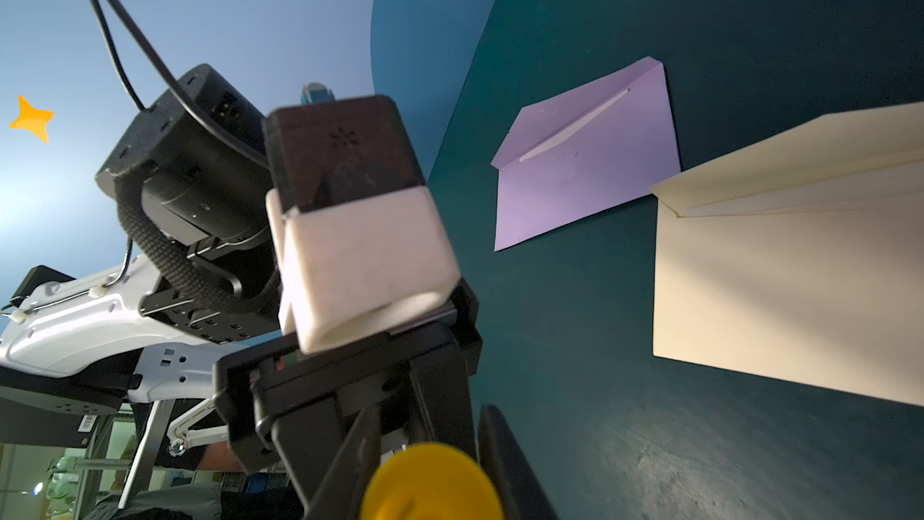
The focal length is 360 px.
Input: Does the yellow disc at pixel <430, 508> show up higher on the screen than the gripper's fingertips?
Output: No.
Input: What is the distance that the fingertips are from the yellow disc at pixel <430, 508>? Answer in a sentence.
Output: The yellow disc at pixel <430, 508> is located 26 mm from the end effector's fingertips.
